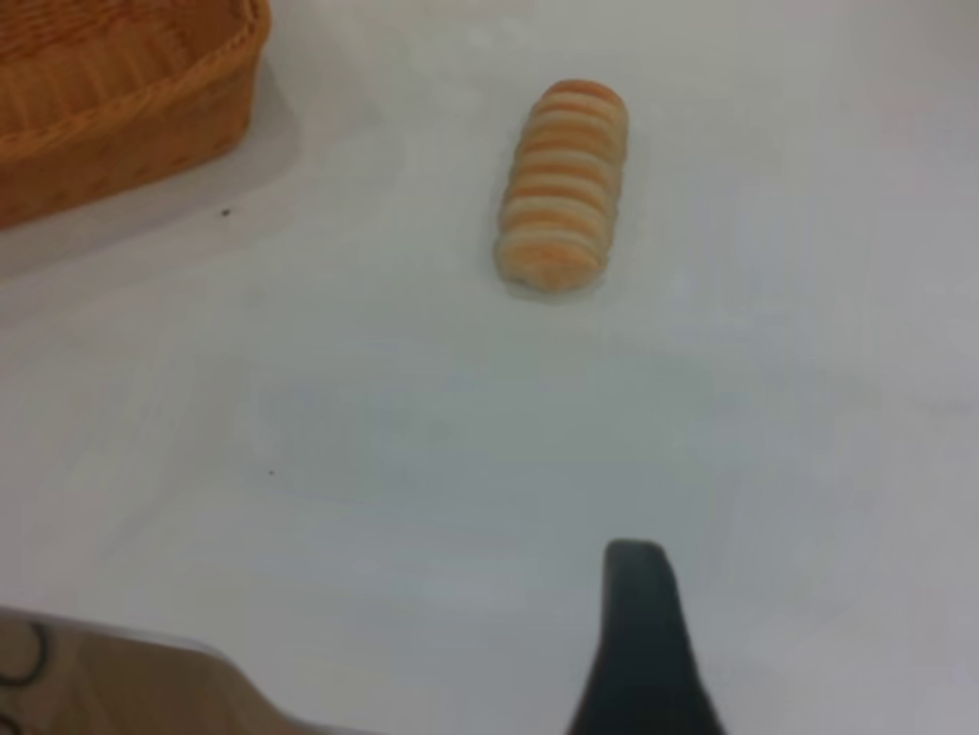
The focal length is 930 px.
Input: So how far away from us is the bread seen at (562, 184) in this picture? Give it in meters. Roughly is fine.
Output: The depth is 0.50 meters.
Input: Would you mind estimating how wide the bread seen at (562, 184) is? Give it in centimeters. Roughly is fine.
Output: Maybe 6 centimeters.
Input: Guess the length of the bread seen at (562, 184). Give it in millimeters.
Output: Around 129 millimeters, longest side.
